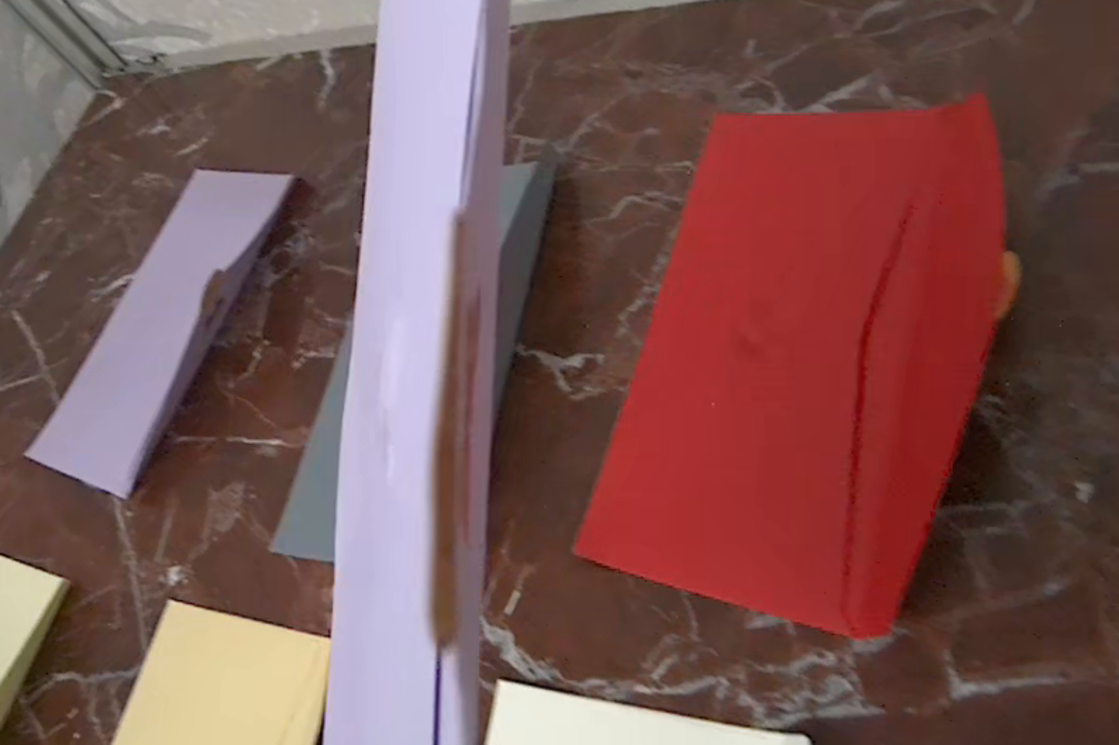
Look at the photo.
Input: How long is the red envelope from one end to the other? (Unit: centimetres) Digits only.
Output: 21.8
Input: Guess how far the red envelope is from the lens. (Unit: centimetres) Digits only.
Output: 38.2
